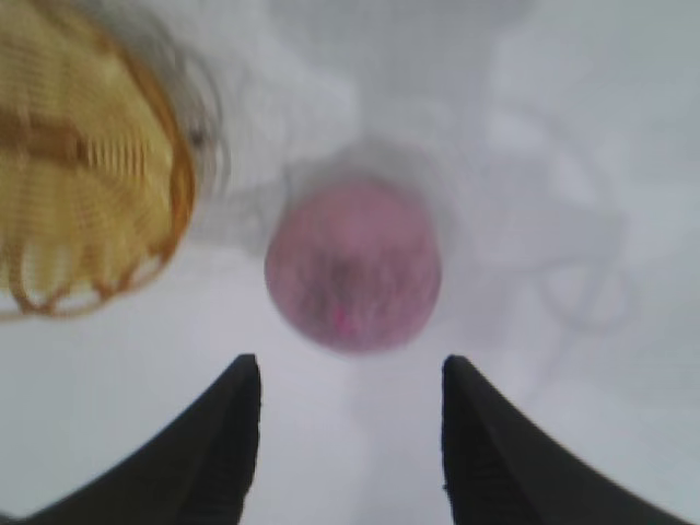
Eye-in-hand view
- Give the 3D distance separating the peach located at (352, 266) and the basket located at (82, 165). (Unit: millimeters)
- 106 mm
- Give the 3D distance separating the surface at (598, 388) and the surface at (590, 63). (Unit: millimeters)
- 141 mm
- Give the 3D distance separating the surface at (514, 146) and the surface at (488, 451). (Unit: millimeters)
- 139 mm
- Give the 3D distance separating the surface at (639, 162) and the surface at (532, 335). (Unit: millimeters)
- 82 mm
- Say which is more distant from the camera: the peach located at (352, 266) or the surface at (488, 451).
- the peach located at (352, 266)
